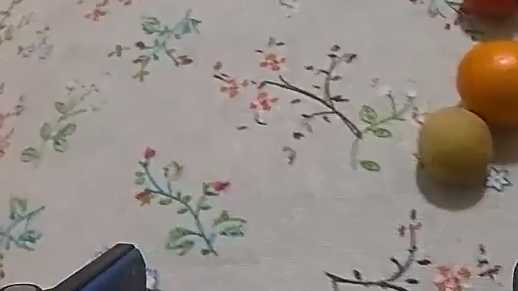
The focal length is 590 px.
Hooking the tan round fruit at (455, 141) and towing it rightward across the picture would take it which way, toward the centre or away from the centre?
away from the centre
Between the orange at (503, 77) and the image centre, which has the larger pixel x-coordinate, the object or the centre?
the object
